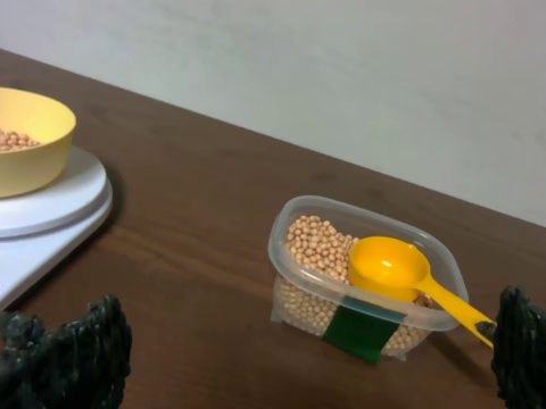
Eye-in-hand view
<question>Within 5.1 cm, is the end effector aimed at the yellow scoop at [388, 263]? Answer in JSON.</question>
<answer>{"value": false}</answer>
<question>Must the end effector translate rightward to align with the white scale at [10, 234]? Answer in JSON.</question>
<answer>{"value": false}</answer>
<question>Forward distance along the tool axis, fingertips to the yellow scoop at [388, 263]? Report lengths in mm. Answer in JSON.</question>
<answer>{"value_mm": 190}</answer>
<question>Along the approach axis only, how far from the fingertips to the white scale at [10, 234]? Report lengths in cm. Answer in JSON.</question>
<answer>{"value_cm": 15.7}</answer>
